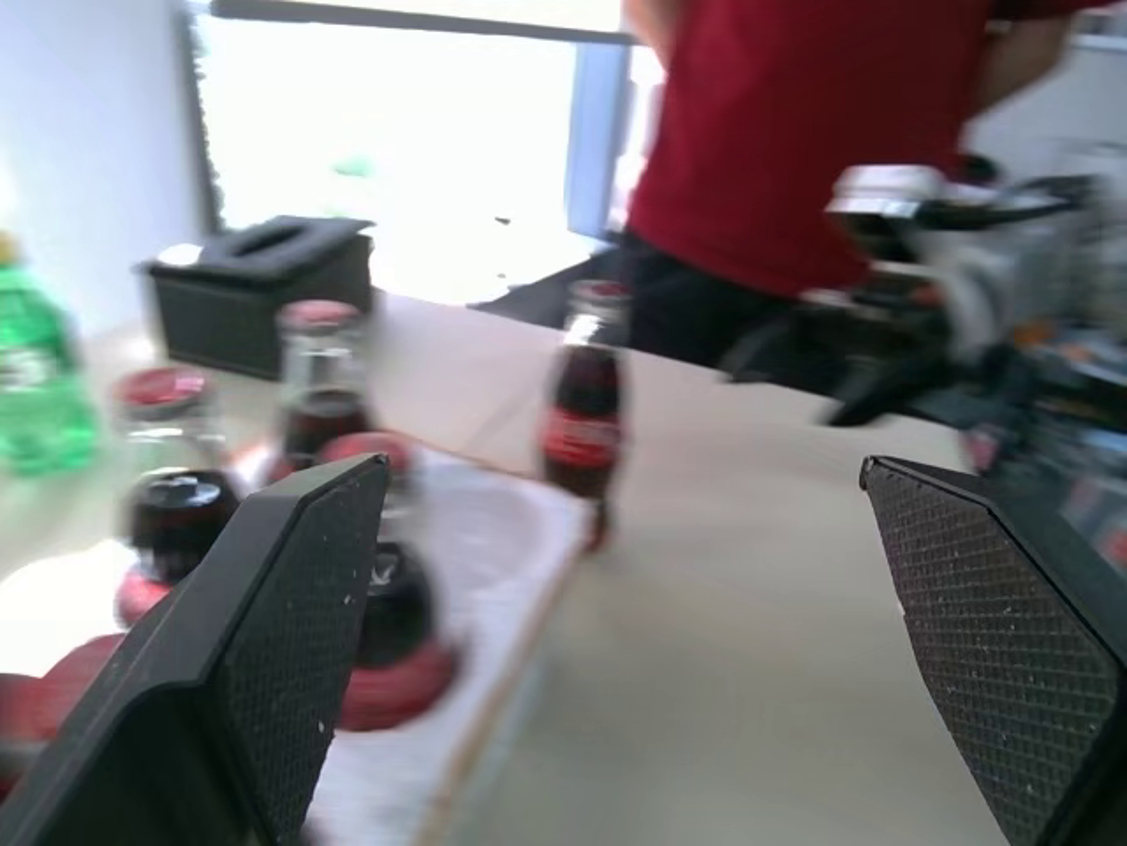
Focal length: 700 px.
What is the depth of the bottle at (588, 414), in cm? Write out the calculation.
True size ≈ 4.2 cm
Endpoints: (550, 410), (620, 419)
Size in pixels = √((620 − 550)² + (419 − 410)²) = 71 px
Distance = focal length × true size / size in pixels = 700 × 4.2 / 71 = 41.4 cm
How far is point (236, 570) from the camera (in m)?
0.066
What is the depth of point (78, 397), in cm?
49.2
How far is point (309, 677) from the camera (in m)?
0.072
